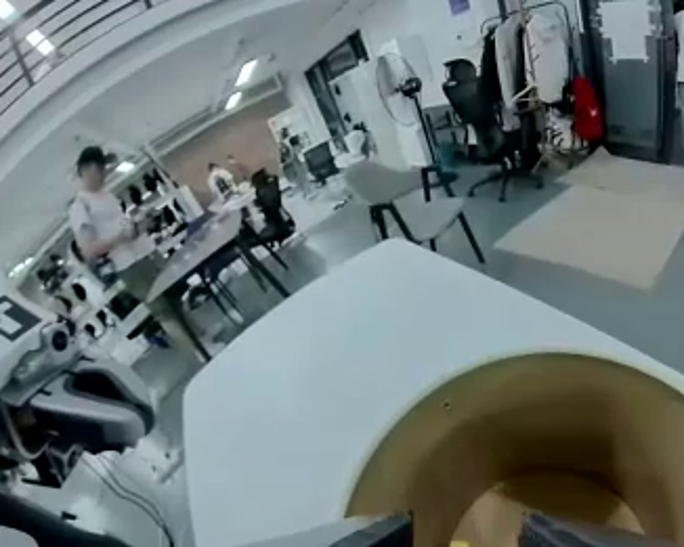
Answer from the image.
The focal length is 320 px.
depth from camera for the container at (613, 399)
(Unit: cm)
Its depth is about 11.5 cm.
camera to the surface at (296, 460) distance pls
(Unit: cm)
Its depth is about 37.9 cm.
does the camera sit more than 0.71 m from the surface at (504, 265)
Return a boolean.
True
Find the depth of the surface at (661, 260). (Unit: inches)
That's 45.9 in.
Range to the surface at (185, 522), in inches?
Approximately 55.6 in.
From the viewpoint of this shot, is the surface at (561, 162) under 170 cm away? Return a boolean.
False
